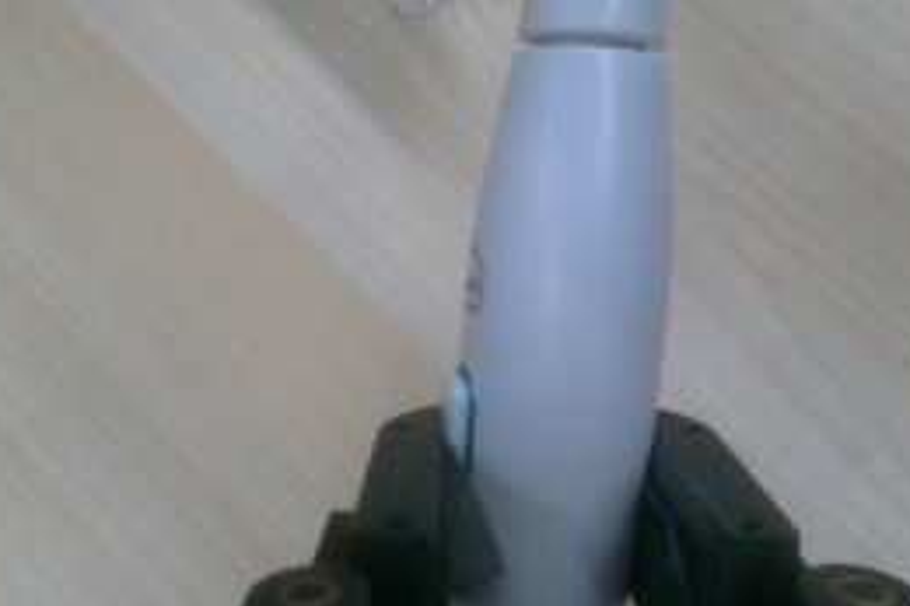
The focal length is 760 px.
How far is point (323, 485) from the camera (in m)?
0.172
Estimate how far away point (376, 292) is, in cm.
17.6
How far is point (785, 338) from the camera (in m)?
0.167
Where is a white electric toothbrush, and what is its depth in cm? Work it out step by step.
Location: (547, 408)
Opposite edges: (446, 404), (651, 427)
Size in the image = √((651 - 446)² + (427 - 404)²) = 206 px
Actual size ≈ 2.3 cm
Depth = focal length · actual size / size in the image = 760 · 2.3 / 206 = 8.5 cm
